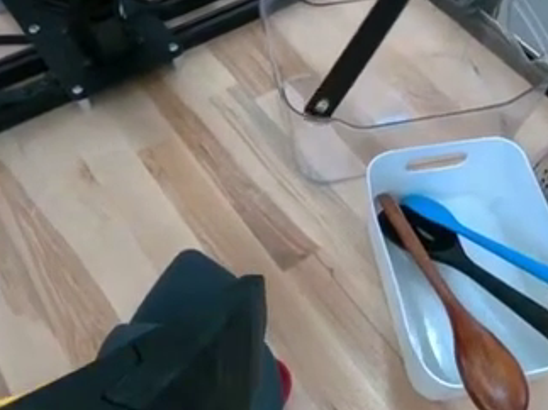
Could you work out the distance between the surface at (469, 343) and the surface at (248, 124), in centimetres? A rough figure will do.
32
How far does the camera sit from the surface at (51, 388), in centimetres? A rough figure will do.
7
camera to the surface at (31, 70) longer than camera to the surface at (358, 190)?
Yes.
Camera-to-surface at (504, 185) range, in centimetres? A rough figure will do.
47
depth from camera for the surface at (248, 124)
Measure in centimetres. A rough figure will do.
58
